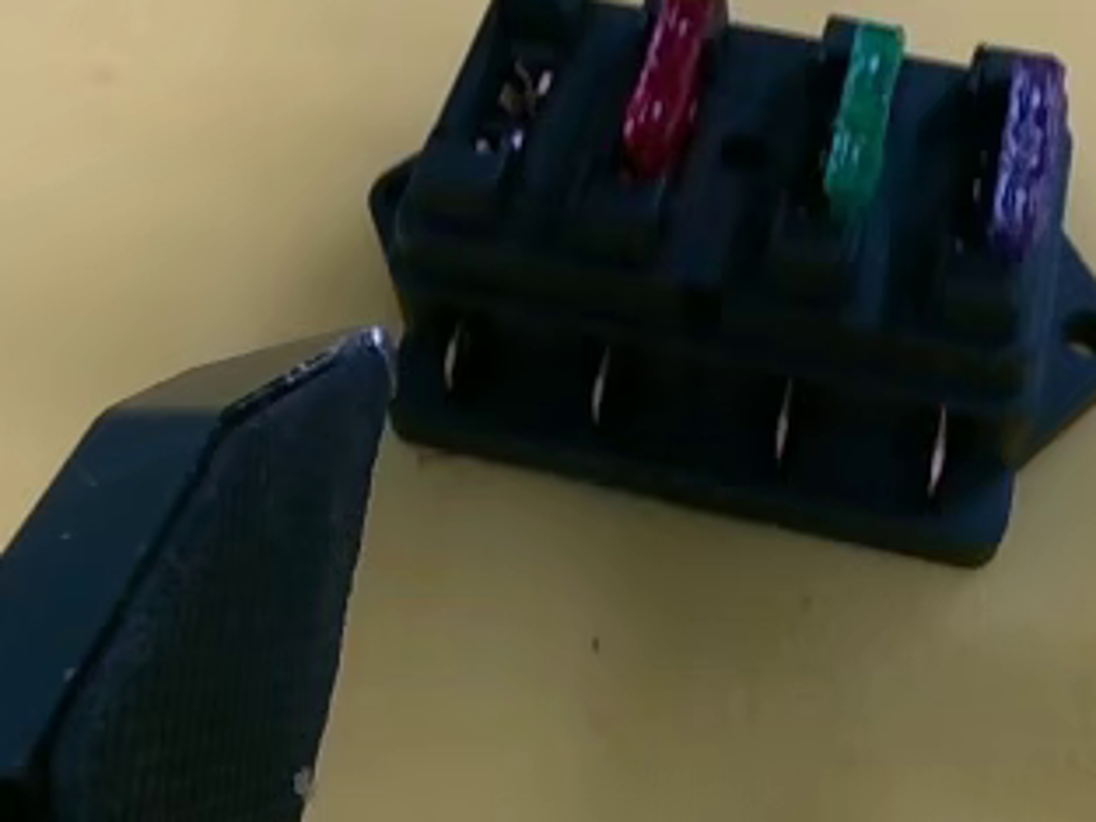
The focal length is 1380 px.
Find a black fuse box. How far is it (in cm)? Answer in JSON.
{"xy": [646, 313], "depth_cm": 12.2}
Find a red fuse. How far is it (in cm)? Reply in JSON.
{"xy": [663, 106], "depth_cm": 12.1}
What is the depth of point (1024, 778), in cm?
12.3
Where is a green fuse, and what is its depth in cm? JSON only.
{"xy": [873, 68], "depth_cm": 12.3}
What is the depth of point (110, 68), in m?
0.17
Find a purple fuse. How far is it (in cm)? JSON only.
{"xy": [1027, 166], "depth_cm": 11.9}
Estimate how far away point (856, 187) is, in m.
0.12
